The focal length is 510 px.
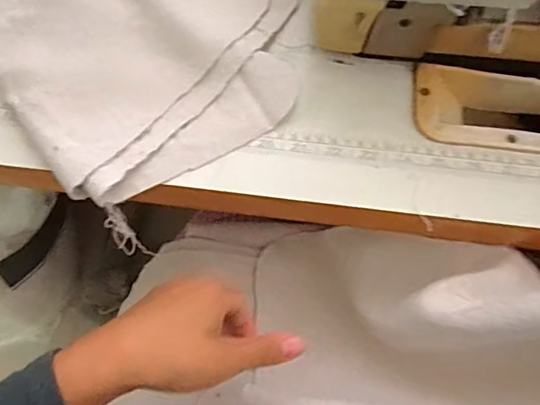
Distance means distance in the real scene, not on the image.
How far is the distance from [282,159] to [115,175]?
0.407ft

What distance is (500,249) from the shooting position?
40.3cm

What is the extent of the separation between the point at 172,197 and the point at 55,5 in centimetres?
18.1

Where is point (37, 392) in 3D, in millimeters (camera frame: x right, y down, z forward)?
(-132, 106, 279)

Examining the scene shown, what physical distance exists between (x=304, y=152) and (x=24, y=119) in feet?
0.692

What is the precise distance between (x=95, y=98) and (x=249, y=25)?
0.138 metres

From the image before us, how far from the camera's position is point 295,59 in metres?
0.415

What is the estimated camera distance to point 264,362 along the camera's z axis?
335 mm

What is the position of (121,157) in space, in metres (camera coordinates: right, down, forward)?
(-0.110, -0.033, 0.360)

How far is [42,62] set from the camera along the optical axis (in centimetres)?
37.4

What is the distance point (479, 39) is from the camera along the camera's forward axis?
0.388m

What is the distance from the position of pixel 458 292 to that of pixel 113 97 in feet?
0.955

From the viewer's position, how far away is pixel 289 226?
508 mm

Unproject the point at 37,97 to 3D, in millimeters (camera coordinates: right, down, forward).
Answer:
(-176, -79, 363)

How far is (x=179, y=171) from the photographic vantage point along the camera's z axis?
14.66 inches

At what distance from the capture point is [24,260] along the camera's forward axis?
2.664 feet

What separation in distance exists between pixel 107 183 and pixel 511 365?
0.298 m

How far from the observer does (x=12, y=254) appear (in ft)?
2.568
